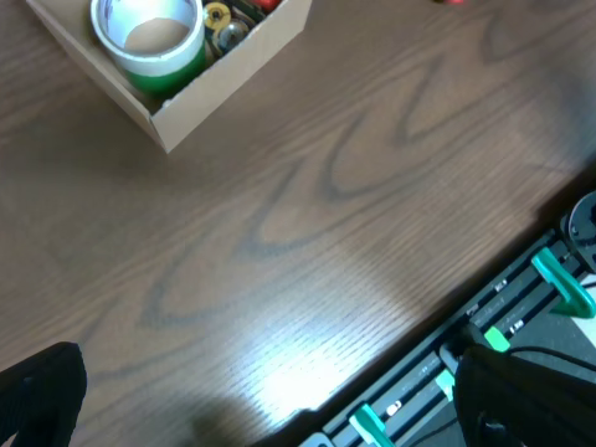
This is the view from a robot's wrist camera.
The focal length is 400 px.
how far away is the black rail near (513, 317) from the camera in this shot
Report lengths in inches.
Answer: The black rail near (513, 317) is at a depth of 15.7 in.
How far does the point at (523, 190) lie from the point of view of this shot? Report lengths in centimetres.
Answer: The point at (523, 190) is at a depth of 43.8 cm.
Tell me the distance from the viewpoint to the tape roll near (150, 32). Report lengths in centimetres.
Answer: From the viewpoint of this photo, the tape roll near (150, 32) is 39.0 cm away.
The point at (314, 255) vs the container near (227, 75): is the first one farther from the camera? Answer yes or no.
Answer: yes
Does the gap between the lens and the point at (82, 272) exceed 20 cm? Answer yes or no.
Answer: yes
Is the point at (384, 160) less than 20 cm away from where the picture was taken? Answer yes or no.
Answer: no
